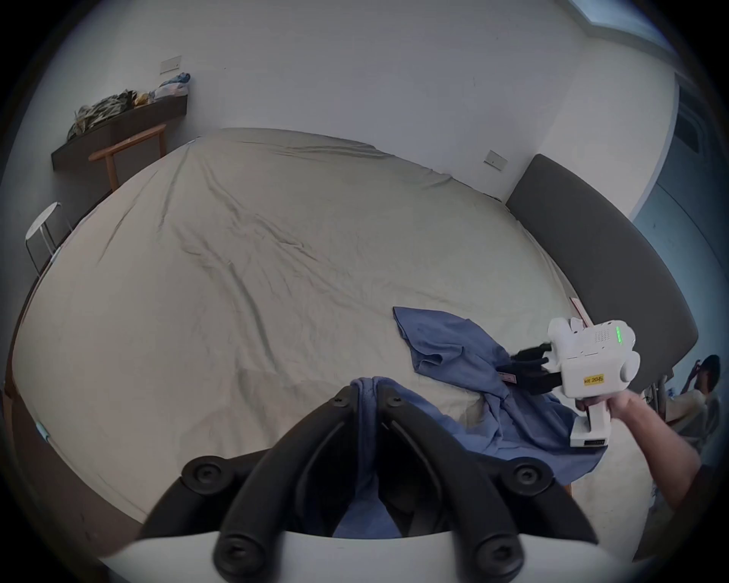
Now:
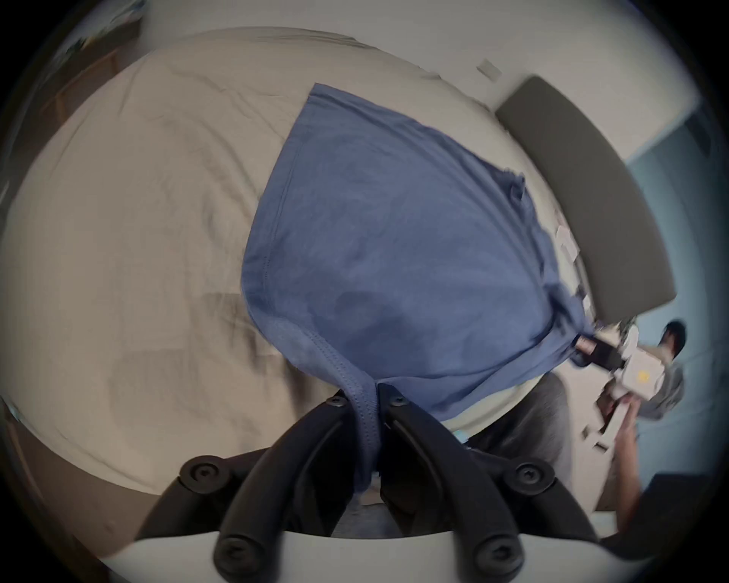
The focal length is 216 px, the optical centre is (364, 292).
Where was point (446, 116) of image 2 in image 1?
[457, 234]
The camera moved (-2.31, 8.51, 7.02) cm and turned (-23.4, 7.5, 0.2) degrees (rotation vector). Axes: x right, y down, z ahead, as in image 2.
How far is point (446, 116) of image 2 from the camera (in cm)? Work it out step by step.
Same point in image 1: (457, 234)
Lens distortion: too large to triangulate
Depth: about 45.3 cm
